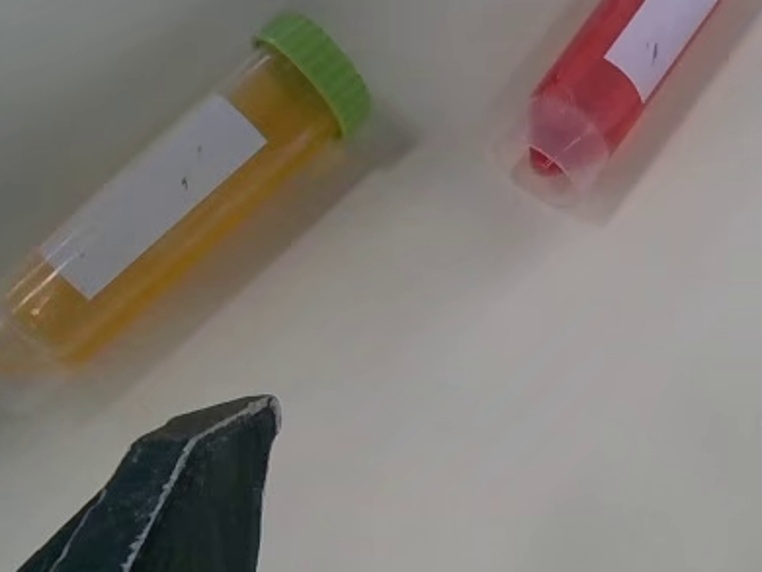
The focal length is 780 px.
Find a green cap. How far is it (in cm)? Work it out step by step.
Pixel: (294, 36)
Endpoints: (273, 17), (366, 118)
Size in pixels = √((366 − 273)² + (118 − 17)²) = 137 px
Actual size ≈ 3.4 cm
Distance from the camera = focal length × actual size ÷ size in pixels = 780 × 3.4 ÷ 137 = 19.4 cm
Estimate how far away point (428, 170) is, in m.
0.223
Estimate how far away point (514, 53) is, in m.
0.235
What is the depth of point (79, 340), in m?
0.191
